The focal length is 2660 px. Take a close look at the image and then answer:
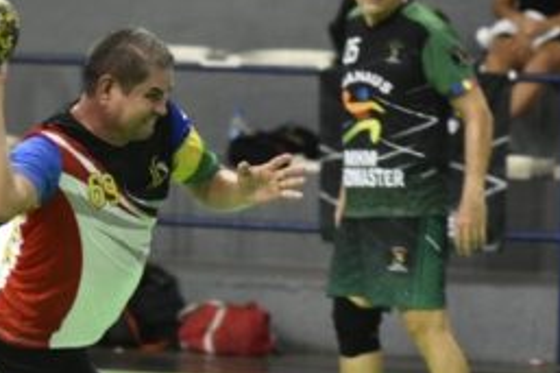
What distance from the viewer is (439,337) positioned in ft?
33.5

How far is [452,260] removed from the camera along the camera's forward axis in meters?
16.2

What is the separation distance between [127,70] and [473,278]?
8.32 m

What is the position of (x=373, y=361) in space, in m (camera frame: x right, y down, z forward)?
(0.36, 0.68, 10.36)

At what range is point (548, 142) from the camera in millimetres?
16667

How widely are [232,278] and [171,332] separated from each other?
0.54 meters

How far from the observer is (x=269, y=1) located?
18.4 metres

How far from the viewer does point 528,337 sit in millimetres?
15466

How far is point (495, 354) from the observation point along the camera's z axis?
50.8ft

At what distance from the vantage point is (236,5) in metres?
18.4

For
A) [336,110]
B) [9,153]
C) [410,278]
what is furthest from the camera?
[336,110]

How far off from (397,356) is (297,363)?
2.30 ft

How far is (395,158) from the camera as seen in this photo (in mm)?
10338

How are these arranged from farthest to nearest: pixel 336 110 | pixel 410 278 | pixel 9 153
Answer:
pixel 336 110 > pixel 410 278 > pixel 9 153

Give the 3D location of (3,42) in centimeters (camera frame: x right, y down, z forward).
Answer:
(-72, -37, 690)

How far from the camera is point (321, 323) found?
15719mm

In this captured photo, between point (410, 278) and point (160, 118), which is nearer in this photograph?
point (160, 118)

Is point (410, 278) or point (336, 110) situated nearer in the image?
point (410, 278)

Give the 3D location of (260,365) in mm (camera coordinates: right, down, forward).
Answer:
(-112, 1015, 15129)

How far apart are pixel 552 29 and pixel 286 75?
166 centimetres

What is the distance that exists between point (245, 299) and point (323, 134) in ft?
4.60

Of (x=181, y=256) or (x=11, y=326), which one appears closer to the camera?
(x=11, y=326)

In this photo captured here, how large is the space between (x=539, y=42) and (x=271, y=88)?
72.1 inches
